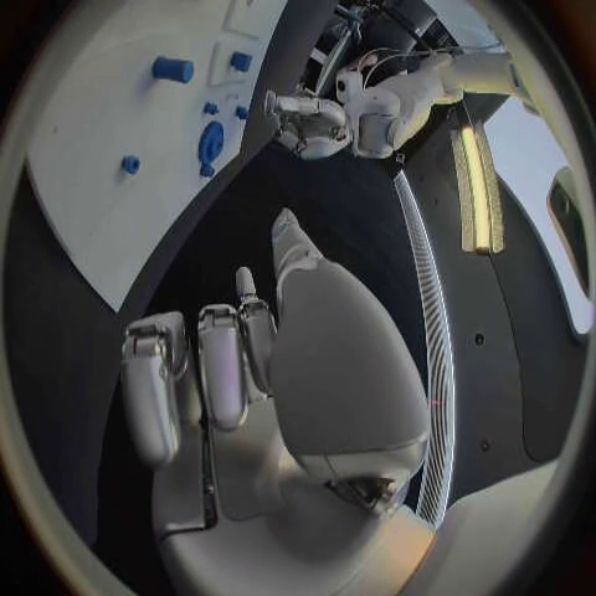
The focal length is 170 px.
Q1. Compute the depth of point (329, 235) in camera coordinates.
A1. That's 104.3 centimetres.

Q2. Compute the depth of point (275, 154) in camera coordinates.
A2. That's 115.6 centimetres.

Q3. Compute the depth of point (381, 240) in camera coordinates.
A3. That's 131.1 centimetres.

Q4. Compute the depth of point (308, 183) in camera coordinates.
A4. That's 116.9 centimetres.

Q5. Compute the depth of point (400, 246) in camera coordinates.
A5. That's 143.6 centimetres.

Q6. Compute the depth of point (299, 176) in camera coordinates.
A6. That's 115.8 centimetres.

